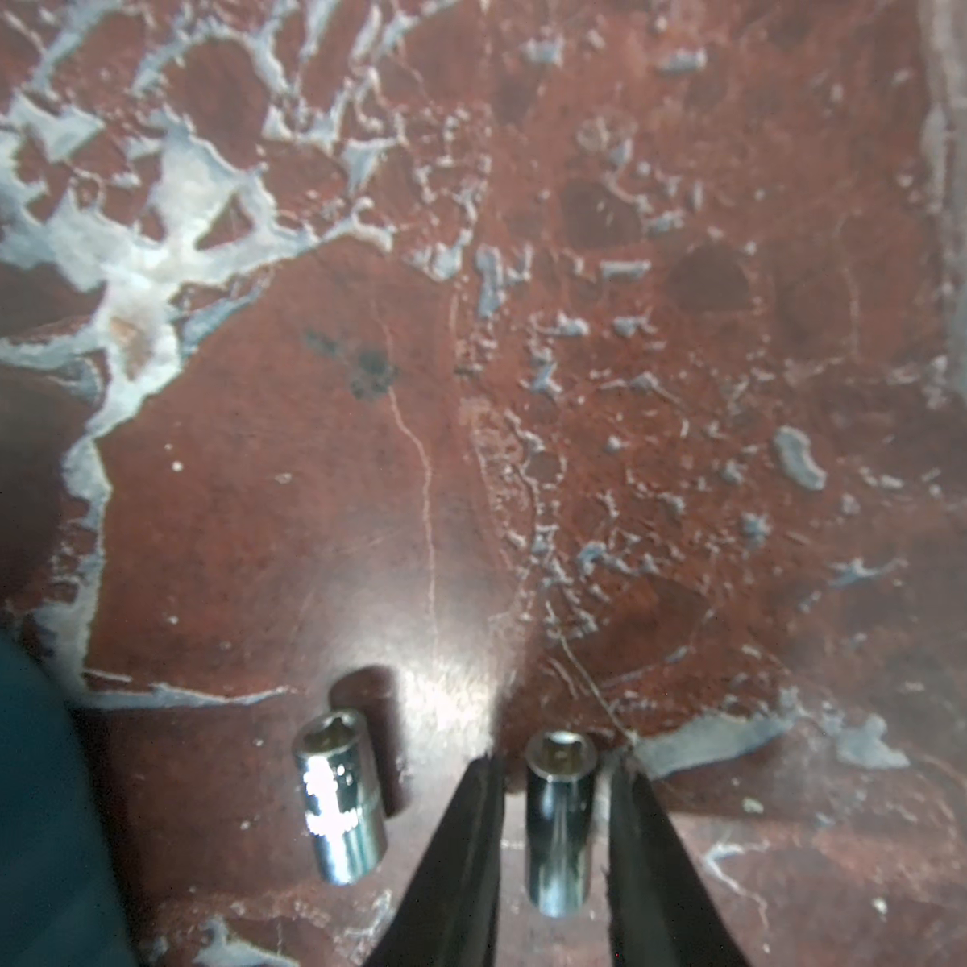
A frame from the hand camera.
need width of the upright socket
1.1 cm
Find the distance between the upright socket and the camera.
8.8 cm
